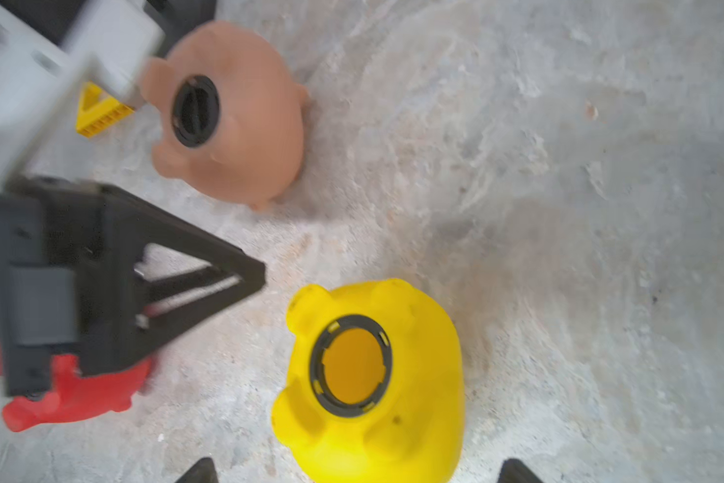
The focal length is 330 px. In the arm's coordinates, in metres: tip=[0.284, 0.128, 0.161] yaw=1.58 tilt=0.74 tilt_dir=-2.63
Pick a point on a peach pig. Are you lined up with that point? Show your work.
Peach pig: pixel (251, 141)
Where the gripper would land, going straight down: (408, 430)
Error right in the image ≈ -0.108 m
Error up in the image ≈ 0.159 m
Image right, in the arm's axes = (cos(yaw), sin(yaw)) = (cos(1.58), sin(1.58)) = (-0.009, 1.000)
Image up, in the arm's axes = (-sin(yaw), cos(yaw)) = (-1.000, -0.009)
Move = error right × image right + error up × image up = -0.108 × (-0.009, 1.000) + 0.159 × (-1.000, -0.009) = (-0.158, -0.109) m
New position = tip + move = (0.284, 0.128) + (-0.158, -0.109) = (0.126, 0.019) m
Distance to move = √((-0.158)² + (-0.109)²) = 0.192 m
Lined up (within 0.02 m)? 0.192 ≥ 0.02, so no
